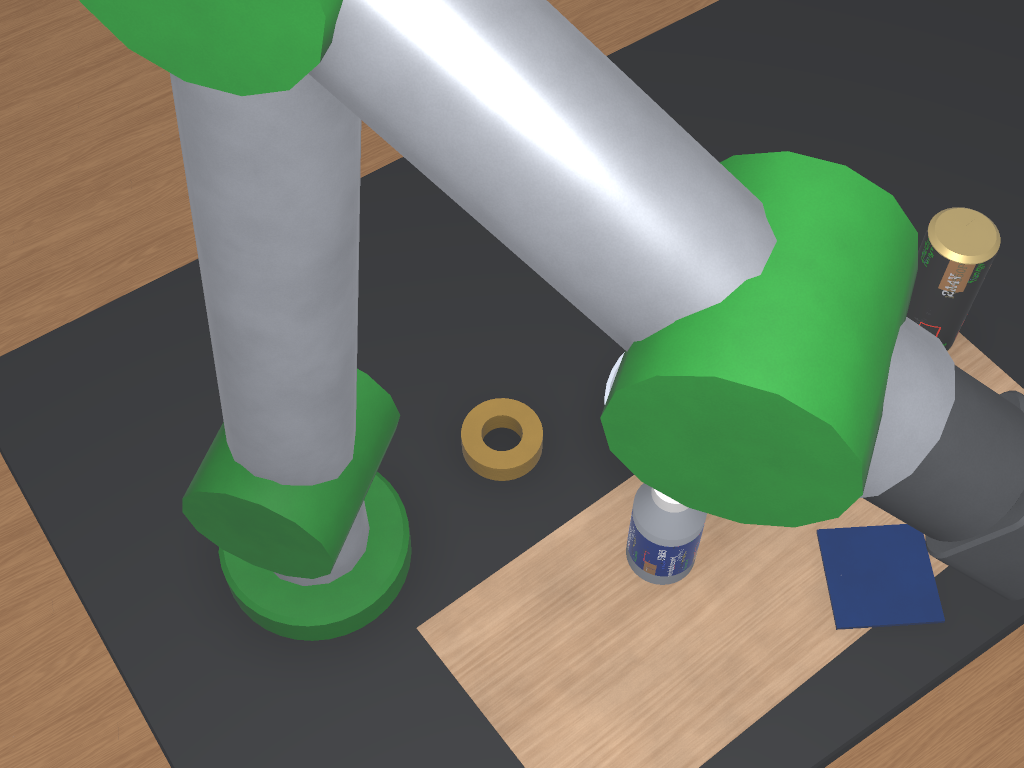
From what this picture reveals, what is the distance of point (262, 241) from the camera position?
0.635m

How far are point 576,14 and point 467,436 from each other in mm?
1720

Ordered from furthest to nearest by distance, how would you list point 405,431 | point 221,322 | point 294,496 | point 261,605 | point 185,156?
point 405,431
point 261,605
point 294,496
point 221,322
point 185,156

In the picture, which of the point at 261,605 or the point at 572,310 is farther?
the point at 572,310

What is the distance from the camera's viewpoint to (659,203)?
51.6 cm

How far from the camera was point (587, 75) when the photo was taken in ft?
1.677

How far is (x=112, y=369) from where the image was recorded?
112.6cm

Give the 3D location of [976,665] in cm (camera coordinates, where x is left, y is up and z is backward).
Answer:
(-64.5, -39.1, -193.8)

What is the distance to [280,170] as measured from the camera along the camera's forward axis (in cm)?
59.3

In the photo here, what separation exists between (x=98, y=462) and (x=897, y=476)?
2.292 feet

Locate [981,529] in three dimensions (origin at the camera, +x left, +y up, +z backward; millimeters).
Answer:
(-203, -63, -603)

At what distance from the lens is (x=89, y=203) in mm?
2377

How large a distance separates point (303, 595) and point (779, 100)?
25.24 inches

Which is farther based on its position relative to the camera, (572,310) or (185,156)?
(572,310)

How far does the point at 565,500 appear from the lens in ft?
3.488

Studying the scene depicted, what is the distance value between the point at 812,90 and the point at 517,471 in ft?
1.605

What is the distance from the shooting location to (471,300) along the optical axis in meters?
1.163
